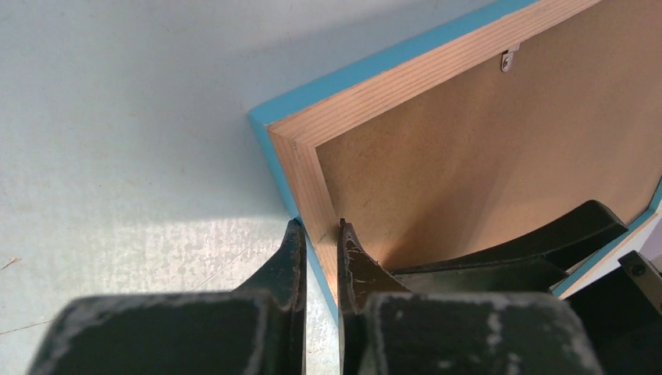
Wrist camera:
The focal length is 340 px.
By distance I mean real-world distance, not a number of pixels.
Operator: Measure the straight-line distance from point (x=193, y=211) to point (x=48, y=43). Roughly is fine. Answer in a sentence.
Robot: Point (x=193, y=211) and point (x=48, y=43) are 7 centimeters apart.
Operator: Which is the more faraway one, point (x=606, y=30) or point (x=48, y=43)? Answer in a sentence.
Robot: Checking point (x=606, y=30) against point (x=48, y=43), the farther from the camera turns out to be point (x=606, y=30).
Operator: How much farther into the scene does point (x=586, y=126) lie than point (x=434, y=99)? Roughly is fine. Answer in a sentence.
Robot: Along the optical axis, point (x=586, y=126) lies beyond point (x=434, y=99) by 8 centimeters.
